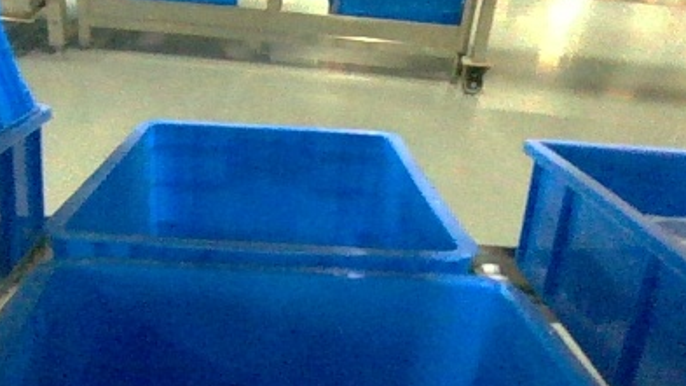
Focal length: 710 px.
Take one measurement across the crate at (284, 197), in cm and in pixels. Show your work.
Physical span ≈ 31.9 cm
Edges: (81, 188), (442, 204)
Span in pixels = √((442 - 81)² + (204 - 188)²) = 361 px
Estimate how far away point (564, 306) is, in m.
0.782
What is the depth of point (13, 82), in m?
0.818
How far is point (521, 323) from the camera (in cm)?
43.9
